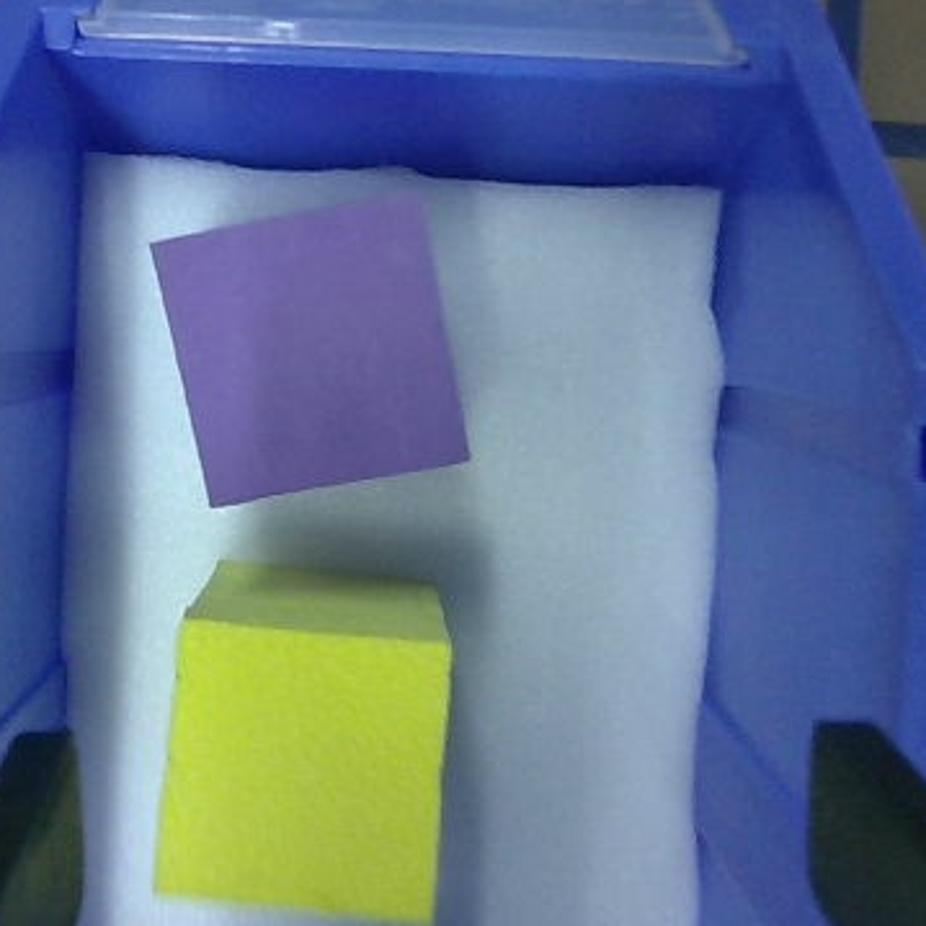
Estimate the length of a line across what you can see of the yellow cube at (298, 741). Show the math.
Actual span ≈ 5.7 cm
Endpoints: (171, 728), (441, 756)
Span in pixels = √((441 - 171)² + (756 - 728)²) = 271 px
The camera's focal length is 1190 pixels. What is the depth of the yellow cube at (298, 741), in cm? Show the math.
Distance from the camera = focal length × actual span / span in pixels = 1190 × 5.7 / 271 = 25.0 cm
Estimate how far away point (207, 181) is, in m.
0.315
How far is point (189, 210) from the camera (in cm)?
31.5
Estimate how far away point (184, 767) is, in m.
0.254
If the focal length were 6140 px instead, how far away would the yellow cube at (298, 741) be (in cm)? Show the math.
Distance from the camera = focal length × actual span / span in pixels = 6140 × 5.7 / 271 = 129.1 cm
